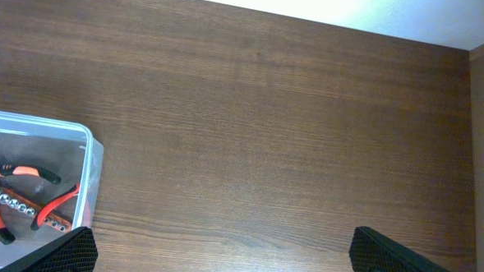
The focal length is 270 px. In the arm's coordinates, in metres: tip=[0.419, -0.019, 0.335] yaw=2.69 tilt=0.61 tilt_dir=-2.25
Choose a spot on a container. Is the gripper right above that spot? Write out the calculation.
Container: pixel (18, 139)
Going straight down, the gripper lands at: (186, 199)
Error right in the picture ≈ -0.262 m
Error up in the picture ≈ 0.089 m
Picture right, in the arm's axes = (cos(yaw), sin(yaw)) = (cos(2.69), sin(2.69)) = (-0.900, 0.436)
Picture up, in the arm's axes = (-sin(yaw), cos(yaw)) = (-0.436, -0.900)
Move = error right · picture right + error up · picture up = -0.262 · (-0.900, 0.436) + 0.089 · (-0.436, -0.900) = (0.197, -0.194) m
Target = tip + move = (0.419, -0.019) + (0.197, -0.194) = (0.616, -0.213) m
Distance to move = √(0.197² + (-0.194)²) = 0.276 m
Lined up (within 0.02 m)? 0.276 ≥ 0.02, so no
